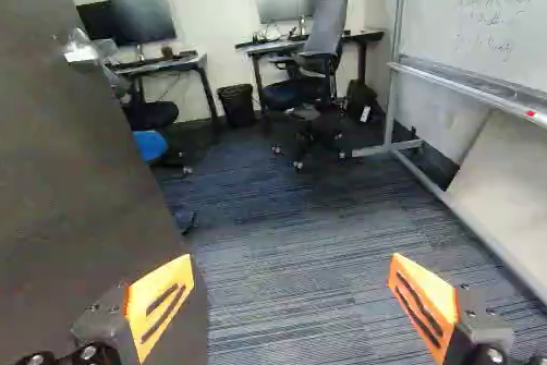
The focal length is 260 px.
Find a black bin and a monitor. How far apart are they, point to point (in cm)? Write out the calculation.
Black bin: pixel (238, 105), depth ≈ 279.5 cm
Monitor: pixel (130, 17), depth ≈ 227.7 cm
Gap across the image ≈ 105.5 cm
Depth gap = 279.5 - 227.7 = 51.8 cm
Total distance = sqrt(gap across the image^2 + depth gap^2) = sqrt(105.5^2 + 51.8^2) = 117.5 cm
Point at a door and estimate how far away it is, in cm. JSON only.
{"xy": [15, 171], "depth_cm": 35.7}
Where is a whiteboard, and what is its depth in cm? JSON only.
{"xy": [527, 17], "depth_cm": 76.6}
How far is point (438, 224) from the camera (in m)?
1.356
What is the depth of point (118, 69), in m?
2.453
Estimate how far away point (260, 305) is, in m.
1.106
